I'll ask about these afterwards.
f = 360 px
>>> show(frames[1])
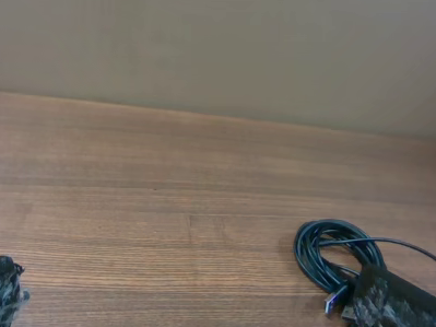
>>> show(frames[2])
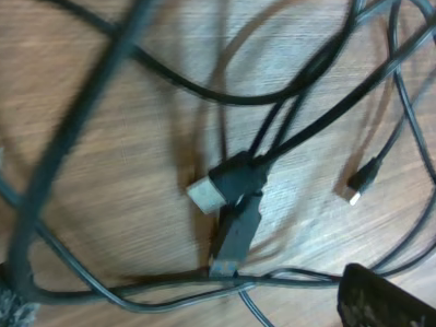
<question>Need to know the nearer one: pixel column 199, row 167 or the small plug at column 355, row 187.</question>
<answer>Pixel column 199, row 167 is nearer.</answer>
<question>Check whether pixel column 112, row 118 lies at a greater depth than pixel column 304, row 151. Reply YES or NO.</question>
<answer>NO.</answer>
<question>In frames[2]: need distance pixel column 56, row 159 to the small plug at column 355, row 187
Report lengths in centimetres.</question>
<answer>About 16.2 centimeters, straight-line.</answer>
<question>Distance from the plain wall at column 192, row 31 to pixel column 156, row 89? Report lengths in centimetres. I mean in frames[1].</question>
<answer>That's roughly 11.5 centimeters.</answer>
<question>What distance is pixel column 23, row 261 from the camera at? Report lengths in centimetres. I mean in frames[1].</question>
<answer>Roughly 29.0 centimeters from the viewpoint.</answer>
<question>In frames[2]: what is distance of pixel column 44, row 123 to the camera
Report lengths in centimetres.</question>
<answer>9.9 centimeters.</answer>
